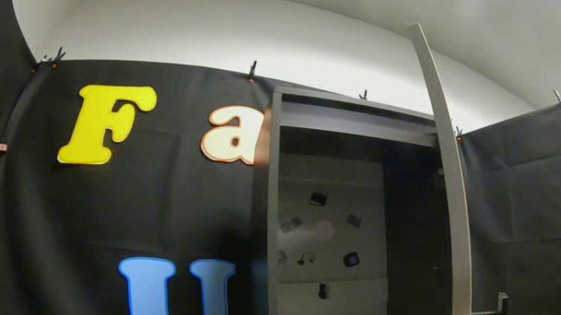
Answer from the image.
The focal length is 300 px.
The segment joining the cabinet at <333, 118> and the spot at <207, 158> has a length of 42.0cm.
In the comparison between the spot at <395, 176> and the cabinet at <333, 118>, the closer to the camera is the cabinet at <333, 118>.
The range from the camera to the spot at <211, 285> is 69.8cm.
